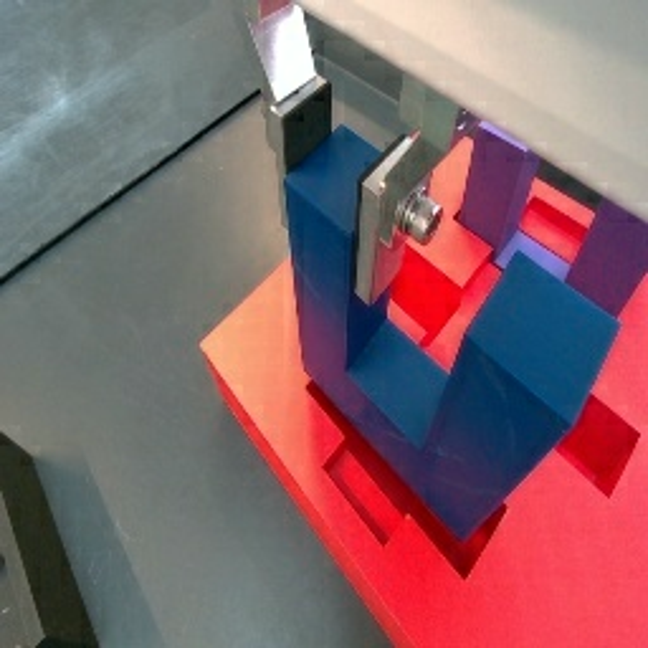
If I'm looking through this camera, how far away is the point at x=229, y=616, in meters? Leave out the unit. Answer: 0.220
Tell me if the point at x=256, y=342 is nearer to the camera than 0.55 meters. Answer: yes
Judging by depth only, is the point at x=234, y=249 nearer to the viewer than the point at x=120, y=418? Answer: no
